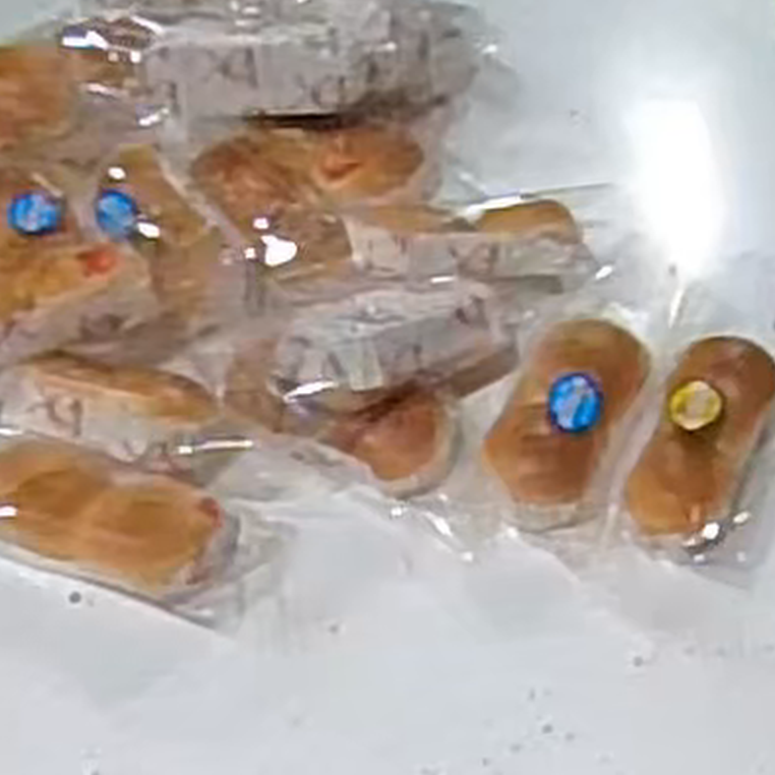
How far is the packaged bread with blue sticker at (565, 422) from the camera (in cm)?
81.8
